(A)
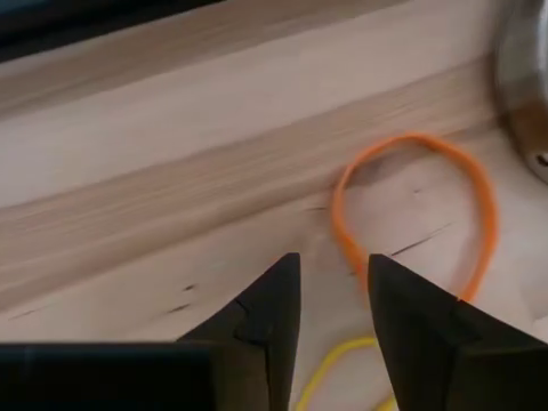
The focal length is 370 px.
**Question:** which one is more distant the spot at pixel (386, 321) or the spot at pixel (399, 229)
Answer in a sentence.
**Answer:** It's the spot at pixel (399, 229).

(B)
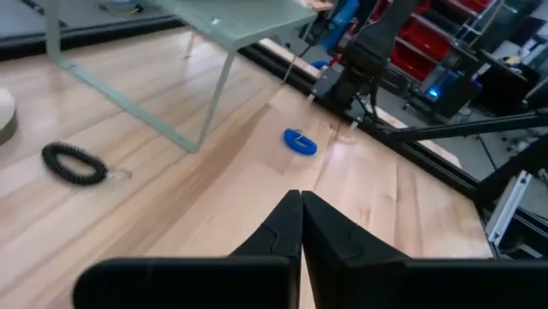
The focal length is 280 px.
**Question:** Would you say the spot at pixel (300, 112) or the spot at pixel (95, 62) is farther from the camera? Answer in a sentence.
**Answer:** It would be the spot at pixel (300, 112).

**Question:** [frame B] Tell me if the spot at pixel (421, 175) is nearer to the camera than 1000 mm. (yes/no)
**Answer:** Yes

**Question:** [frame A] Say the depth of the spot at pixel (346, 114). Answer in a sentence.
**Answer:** The spot at pixel (346, 114) sits about 116 mm away.

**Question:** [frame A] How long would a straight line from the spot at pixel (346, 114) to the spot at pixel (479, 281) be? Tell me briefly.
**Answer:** Straight line: 70 mm.

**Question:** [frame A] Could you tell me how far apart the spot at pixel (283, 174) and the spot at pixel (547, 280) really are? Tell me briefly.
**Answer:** Roughly 96 mm in a straight line.

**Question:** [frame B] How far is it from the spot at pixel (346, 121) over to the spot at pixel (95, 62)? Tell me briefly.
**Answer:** About 458 mm apart.

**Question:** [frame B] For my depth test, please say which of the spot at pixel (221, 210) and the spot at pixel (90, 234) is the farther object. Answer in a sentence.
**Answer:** The more distant is the spot at pixel (221, 210).

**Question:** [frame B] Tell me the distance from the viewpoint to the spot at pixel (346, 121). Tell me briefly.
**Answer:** Estimated at 592 mm.

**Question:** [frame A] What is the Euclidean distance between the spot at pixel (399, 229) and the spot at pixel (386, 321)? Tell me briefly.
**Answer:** Straight line: 35 mm.

